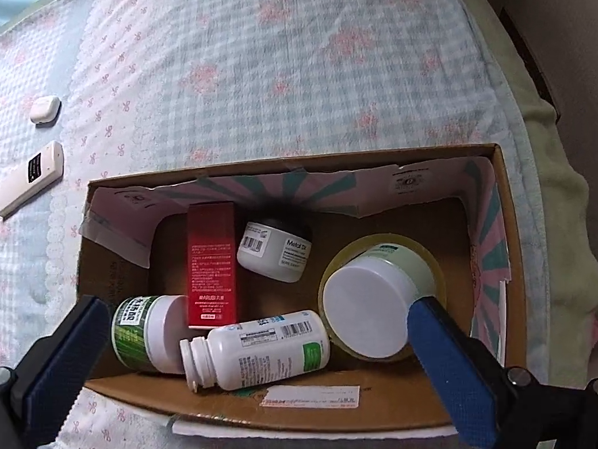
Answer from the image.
What's the minimum gripper opening that fits around the black-lidded white jar near column 276, row 243 (mm)?
53 millimetres

Distance, the cardboard box near column 443, row 197 to the black-lidded white jar near column 276, row 243 (mm)?
142 millimetres

What's the camera depth reading for the black-lidded white jar near column 276, row 243 (mm)?
259 millimetres

which one closer to camera, the cardboard box near column 443, row 197 or the white remote control near column 30, row 178?
the cardboard box

